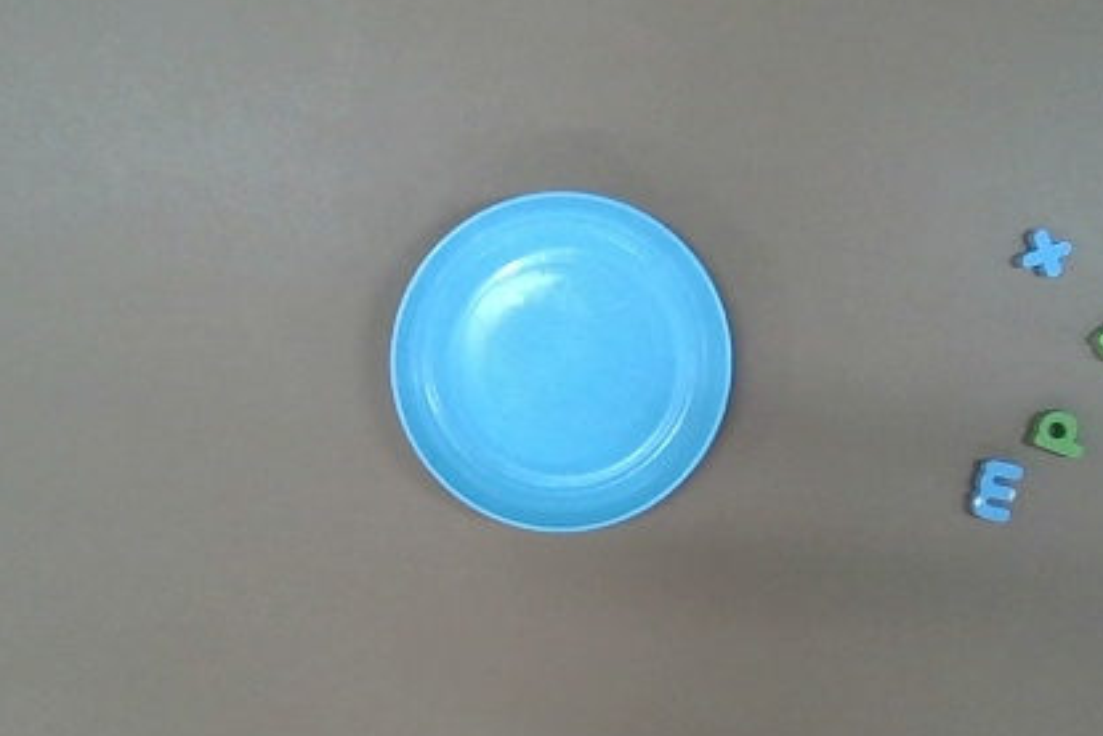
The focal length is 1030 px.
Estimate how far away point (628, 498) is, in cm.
62.0
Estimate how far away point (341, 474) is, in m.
0.637
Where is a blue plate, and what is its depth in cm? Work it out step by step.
Position in the image: (559, 338)
Edges: (560, 192), (560, 530)
Size in pixels = 530 - 192 = 338 px
Real size ≈ 19.8 cm
Depth = focal length · real size / size in pixels = 1030 · 19.8 / 338 = 60.3 cm
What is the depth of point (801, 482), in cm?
64.1
